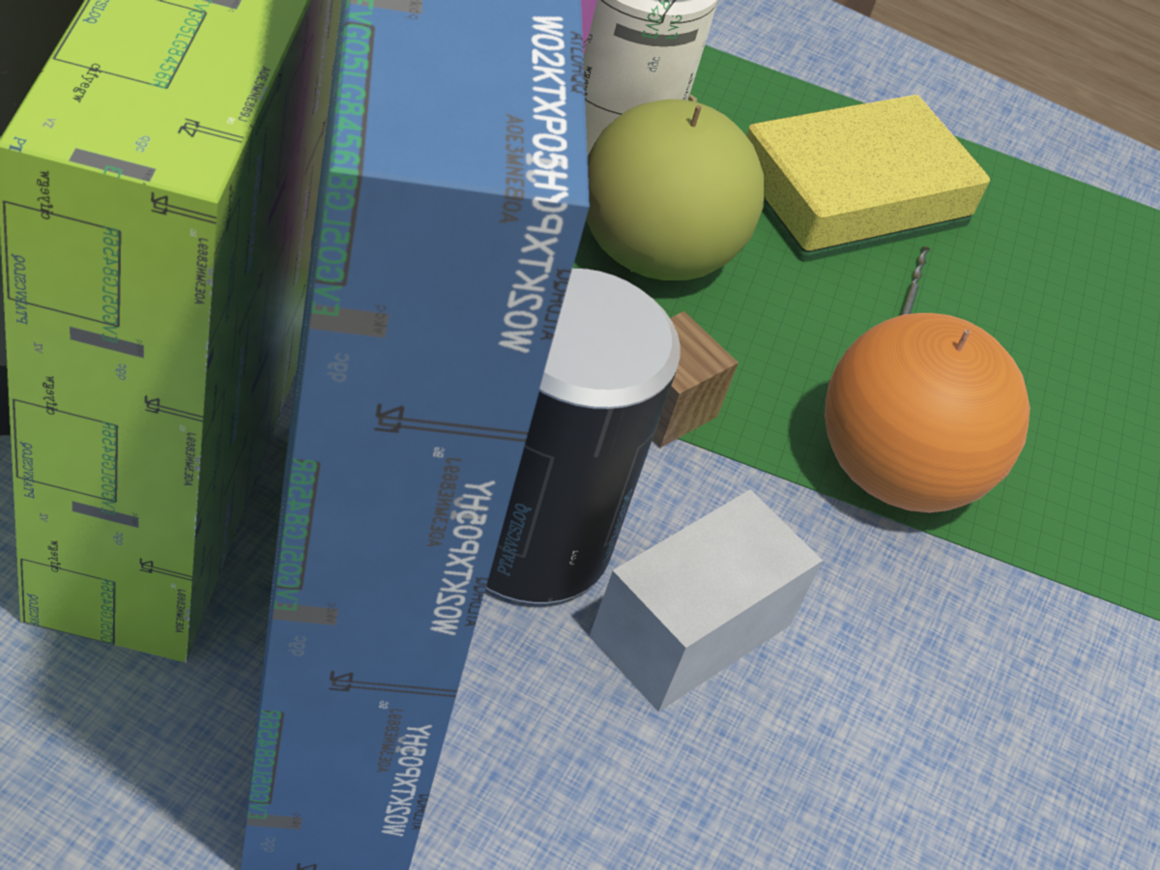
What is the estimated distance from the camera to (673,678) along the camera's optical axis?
659 millimetres

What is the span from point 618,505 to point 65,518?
19.5 cm

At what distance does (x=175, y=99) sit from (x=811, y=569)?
0.302 m

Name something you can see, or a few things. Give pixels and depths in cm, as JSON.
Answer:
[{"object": "can", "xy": [585, 439], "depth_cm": 62.1}, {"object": "sponge", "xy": [864, 176], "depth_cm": 86.0}]

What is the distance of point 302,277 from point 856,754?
0.277 m

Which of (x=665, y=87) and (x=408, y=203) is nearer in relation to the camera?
(x=408, y=203)

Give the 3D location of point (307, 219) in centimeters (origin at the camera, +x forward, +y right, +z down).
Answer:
(67.0, -10.0, -7.9)

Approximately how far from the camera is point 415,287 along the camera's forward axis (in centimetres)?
40.0

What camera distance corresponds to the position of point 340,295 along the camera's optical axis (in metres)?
0.401

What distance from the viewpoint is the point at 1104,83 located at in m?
2.704

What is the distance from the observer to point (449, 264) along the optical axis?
1.296 feet

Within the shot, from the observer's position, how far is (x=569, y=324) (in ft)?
2.055

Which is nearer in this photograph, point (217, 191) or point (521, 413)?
point (521, 413)

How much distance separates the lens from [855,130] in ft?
2.896

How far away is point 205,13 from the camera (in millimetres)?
537

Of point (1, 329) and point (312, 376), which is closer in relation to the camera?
point (312, 376)

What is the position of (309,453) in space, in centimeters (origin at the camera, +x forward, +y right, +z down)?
(44.1, -6.6, 0.5)

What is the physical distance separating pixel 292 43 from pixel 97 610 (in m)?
0.218
